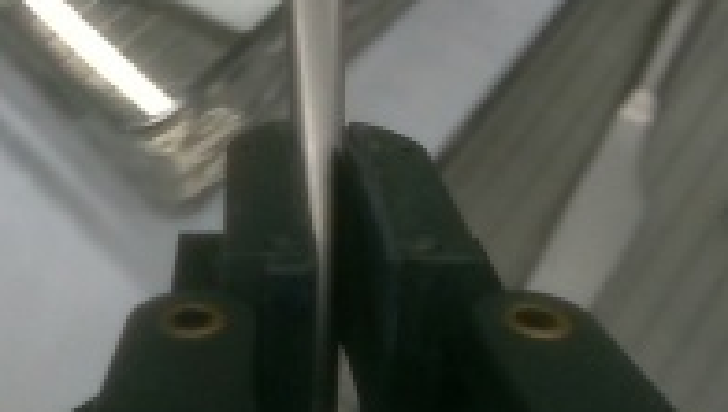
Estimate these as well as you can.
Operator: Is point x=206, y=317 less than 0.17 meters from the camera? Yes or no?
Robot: yes
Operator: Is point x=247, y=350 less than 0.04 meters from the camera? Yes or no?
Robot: no
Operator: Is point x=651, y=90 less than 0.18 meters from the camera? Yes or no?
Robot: no
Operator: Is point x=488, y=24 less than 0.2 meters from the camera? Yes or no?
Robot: no
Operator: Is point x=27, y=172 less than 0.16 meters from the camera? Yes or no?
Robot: no
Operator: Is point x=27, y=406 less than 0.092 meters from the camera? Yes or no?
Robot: no
